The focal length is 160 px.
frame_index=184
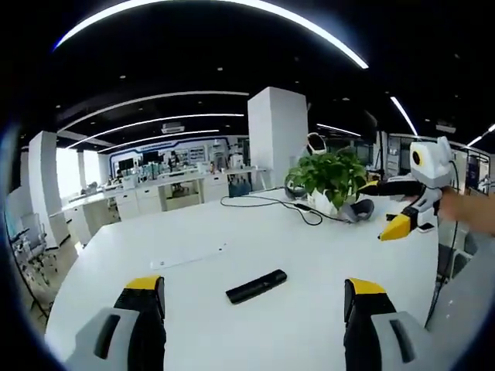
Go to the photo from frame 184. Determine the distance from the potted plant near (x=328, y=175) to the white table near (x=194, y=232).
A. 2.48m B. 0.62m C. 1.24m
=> B
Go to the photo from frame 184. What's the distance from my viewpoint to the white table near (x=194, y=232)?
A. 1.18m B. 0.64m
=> B
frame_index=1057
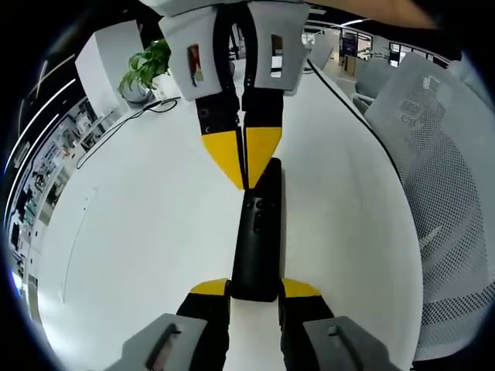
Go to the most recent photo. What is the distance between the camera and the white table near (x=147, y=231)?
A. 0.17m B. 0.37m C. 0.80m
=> A
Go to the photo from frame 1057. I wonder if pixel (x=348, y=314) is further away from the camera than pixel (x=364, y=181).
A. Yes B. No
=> B
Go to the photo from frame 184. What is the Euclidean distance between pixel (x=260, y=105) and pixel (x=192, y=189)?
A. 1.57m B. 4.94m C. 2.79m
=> C
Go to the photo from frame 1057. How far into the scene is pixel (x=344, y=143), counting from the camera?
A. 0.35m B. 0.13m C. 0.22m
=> C
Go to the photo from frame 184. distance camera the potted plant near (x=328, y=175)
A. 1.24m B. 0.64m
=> B
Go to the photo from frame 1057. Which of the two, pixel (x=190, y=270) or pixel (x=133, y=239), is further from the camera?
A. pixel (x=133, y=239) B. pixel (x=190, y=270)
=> A
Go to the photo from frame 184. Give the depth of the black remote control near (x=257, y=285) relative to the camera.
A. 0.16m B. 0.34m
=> B
